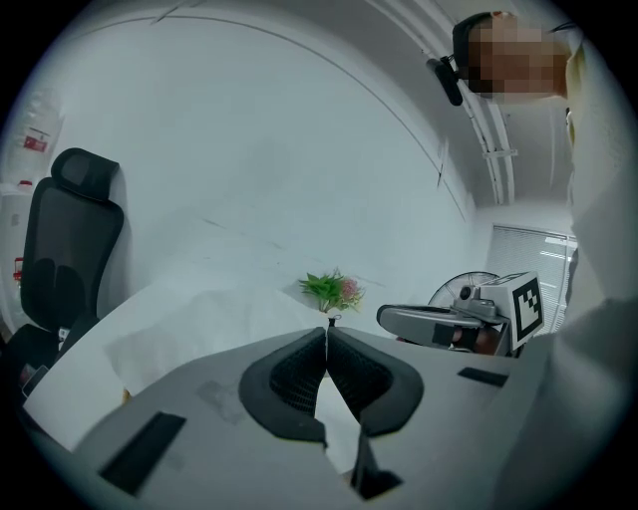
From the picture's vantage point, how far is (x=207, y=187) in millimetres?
439

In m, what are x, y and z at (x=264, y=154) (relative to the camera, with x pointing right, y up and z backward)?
(-0.218, 0.381, -0.501)

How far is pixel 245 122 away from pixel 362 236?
73.7 cm

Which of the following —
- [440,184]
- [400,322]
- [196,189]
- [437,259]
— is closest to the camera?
[400,322]

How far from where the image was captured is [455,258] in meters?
1.450

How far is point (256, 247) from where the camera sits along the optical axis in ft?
1.827

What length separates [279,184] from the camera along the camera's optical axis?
0.550m

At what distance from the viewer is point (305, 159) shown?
573 millimetres

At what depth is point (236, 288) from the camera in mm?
546

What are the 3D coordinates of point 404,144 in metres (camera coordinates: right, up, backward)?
(0.556, 0.728, -0.804)

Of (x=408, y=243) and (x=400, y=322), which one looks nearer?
(x=400, y=322)

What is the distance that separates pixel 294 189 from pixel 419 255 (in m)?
1.016

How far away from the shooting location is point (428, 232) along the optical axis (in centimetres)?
105.8

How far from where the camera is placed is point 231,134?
429mm

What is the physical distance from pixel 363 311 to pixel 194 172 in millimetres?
1059

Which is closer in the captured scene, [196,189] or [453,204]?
[196,189]

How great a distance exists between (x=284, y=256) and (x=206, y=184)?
1.329ft
